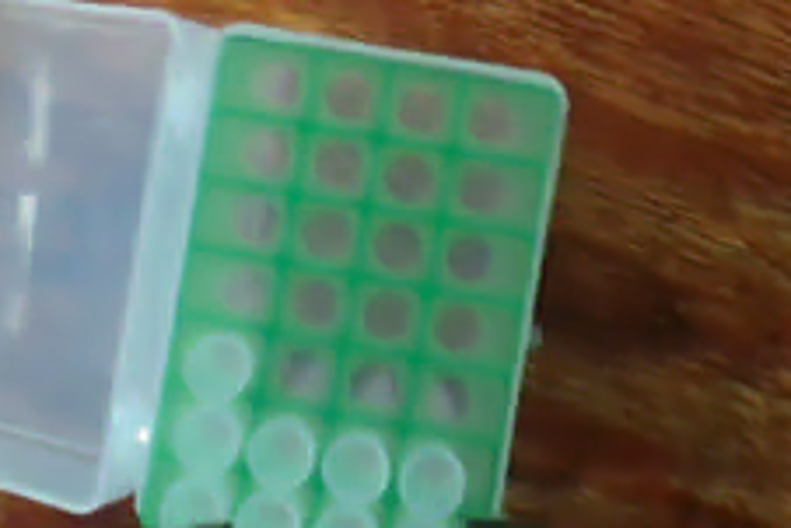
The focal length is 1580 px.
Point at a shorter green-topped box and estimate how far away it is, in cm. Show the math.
Location: (190, 284)
Edges: (139, 496), (216, 33)
Apparent span = √((216 − 139)² + (496 − 33)²) = 469 px
Real span ≈ 11.1 cm
Depth = focal length × real span / apparent span = 1580 × 11.1 / 469 = 37.4 cm
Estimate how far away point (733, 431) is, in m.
0.506
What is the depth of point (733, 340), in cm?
50.6
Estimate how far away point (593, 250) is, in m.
0.509
